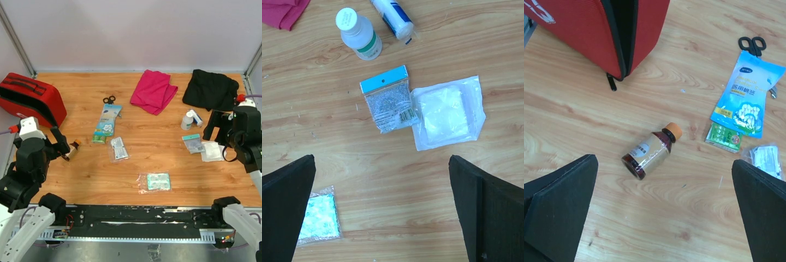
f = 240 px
> Where does the brown bottle located at (x=650, y=152) sit laterally compared with the fingertips?
[A] 0.9 inches to the right
[B] 0.9 inches to the left
[B] 0.9 inches to the left
> Quick check: fingertips to the brown bottle located at (x=650, y=152), along the approach axis, how far?
[A] 4.6 inches
[B] 13.2 inches
[C] 7.8 inches
[A] 4.6 inches
